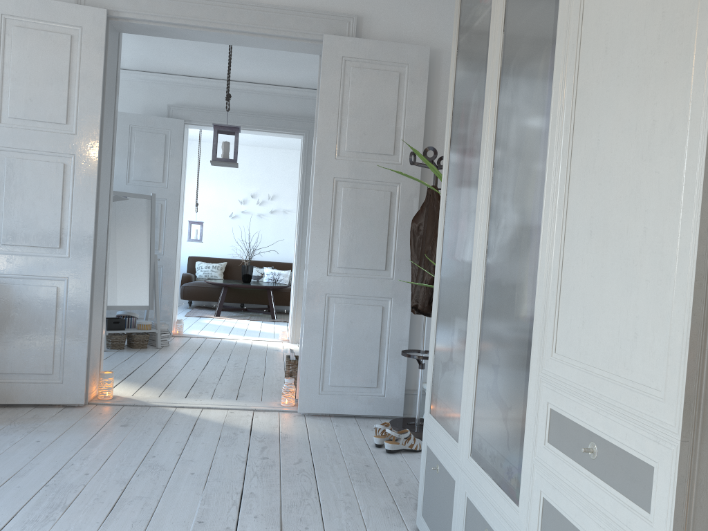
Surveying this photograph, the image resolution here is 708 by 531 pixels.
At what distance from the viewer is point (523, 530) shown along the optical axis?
4.53 ft

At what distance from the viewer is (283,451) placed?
3115 mm

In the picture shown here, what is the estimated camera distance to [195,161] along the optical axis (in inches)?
415

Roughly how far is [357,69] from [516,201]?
49.5 inches

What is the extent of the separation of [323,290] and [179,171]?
11.4 feet

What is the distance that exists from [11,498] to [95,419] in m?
1.12

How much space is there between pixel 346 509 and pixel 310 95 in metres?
5.21

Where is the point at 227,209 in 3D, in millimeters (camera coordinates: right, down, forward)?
(-2203, -1162, 10643)

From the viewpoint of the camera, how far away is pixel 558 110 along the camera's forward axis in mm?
1349

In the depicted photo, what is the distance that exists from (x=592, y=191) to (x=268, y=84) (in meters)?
5.94

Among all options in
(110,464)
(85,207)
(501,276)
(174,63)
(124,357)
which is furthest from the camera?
(174,63)

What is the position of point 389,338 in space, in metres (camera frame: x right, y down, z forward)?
(0.22, 0.39, 3.86)

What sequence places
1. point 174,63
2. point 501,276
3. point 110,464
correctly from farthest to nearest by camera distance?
1. point 174,63
2. point 501,276
3. point 110,464

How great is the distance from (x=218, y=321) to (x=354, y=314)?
501cm

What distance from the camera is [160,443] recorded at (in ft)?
10.2

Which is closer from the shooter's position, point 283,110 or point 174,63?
point 174,63

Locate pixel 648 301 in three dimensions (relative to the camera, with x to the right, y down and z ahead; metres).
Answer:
(0.47, 0.04, 0.98)

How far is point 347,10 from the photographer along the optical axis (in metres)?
3.82

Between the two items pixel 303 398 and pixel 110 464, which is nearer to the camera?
pixel 110 464

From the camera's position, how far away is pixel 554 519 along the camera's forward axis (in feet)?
4.09

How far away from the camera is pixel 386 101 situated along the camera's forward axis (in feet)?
12.4

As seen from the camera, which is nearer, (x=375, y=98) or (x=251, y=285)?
(x=375, y=98)

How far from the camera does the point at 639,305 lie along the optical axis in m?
1.01
